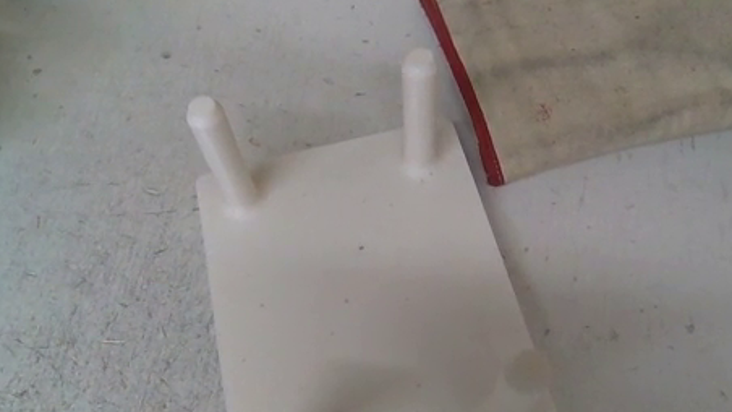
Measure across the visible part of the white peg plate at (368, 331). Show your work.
Real size ≈ 11.9 cm
Edges: (214, 320), (502, 258)
Size in pixels = √((502 - 214)² + (320 - 258)²) = 295 px
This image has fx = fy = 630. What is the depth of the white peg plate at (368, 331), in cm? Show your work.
Depth = focal length · real size / size in pixels = 630 · 11.9 / 295 = 25.4 cm
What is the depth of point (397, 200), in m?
0.273
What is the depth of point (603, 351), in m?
0.253
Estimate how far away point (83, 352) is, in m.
0.266
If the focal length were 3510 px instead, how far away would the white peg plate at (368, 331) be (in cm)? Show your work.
Depth = focal length · real size / size in pixels = 3510 · 11.9 / 295 = 141.6 cm
